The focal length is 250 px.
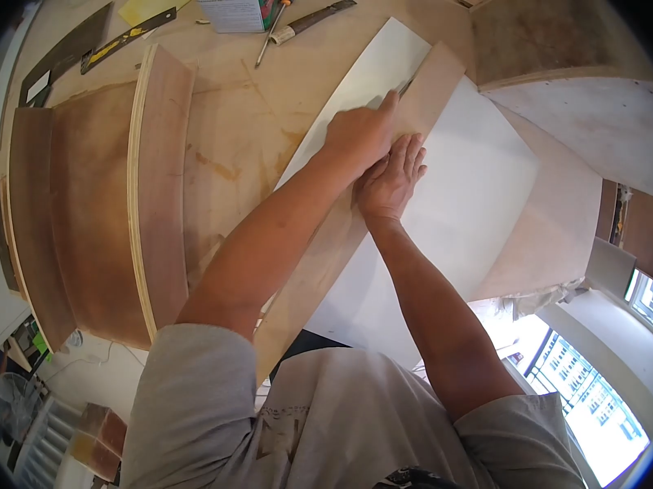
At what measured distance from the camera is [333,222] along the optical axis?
421 mm

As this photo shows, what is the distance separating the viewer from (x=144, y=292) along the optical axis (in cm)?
27.1

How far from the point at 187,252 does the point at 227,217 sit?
10.6 cm

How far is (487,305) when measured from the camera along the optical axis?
1.65m

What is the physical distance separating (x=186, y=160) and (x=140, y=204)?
6.11 inches

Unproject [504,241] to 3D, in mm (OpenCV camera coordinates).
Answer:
(425, -11, 490)

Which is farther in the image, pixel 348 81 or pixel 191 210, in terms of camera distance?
pixel 191 210

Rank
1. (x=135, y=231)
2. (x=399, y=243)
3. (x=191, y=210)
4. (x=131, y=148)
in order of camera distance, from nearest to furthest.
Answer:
(x=131, y=148) → (x=135, y=231) → (x=399, y=243) → (x=191, y=210)

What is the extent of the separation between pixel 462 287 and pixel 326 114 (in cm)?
47.3

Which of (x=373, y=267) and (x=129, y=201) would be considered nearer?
(x=129, y=201)

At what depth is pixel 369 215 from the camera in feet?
1.26

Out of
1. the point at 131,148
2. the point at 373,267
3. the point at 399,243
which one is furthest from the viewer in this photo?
the point at 373,267

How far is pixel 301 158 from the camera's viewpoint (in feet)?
1.28

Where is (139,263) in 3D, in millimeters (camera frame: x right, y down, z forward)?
(-243, 23, 260)

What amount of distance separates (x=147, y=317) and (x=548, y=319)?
110.28 inches

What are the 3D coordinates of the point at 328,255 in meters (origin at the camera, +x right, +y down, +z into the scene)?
(0.003, 0.020, 0.436)

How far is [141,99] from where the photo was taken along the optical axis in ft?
0.65

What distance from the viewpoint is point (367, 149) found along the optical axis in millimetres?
311

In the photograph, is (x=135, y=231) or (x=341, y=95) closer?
(x=135, y=231)

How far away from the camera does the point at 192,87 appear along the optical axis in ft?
1.04

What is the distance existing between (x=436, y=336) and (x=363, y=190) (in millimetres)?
245

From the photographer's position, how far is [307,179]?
0.943ft

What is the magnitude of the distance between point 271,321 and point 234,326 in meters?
0.24
